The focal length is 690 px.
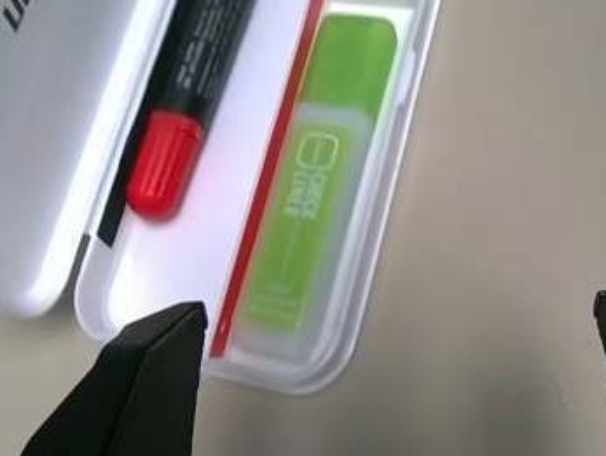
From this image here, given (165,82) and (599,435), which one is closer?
(599,435)

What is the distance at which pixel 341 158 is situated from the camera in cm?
21.1

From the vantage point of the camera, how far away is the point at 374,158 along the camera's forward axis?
0.712 ft

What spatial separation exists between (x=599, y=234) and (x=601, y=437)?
5.8 centimetres

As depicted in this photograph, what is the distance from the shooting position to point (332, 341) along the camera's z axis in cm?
20.0

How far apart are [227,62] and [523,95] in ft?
0.316

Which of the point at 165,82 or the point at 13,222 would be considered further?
the point at 165,82

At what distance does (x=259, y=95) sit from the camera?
0.766 feet

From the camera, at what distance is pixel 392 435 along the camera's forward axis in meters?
0.187

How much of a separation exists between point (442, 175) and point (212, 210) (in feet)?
0.239

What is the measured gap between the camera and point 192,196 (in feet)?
0.738

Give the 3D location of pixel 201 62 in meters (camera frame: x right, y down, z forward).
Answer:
(-0.032, -0.053, 0.231)

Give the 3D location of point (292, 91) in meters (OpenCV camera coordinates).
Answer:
(-0.003, -0.043, 0.227)

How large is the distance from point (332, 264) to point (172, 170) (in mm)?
59

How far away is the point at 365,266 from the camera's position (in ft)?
0.676

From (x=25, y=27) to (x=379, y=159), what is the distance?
10.5 centimetres

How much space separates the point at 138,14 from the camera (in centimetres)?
23.8

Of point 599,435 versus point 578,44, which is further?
point 578,44

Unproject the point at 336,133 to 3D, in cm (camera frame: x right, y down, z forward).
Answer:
(1.0, -2.8, 21.3)

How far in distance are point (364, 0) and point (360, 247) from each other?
0.284ft

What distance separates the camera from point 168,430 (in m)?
0.102
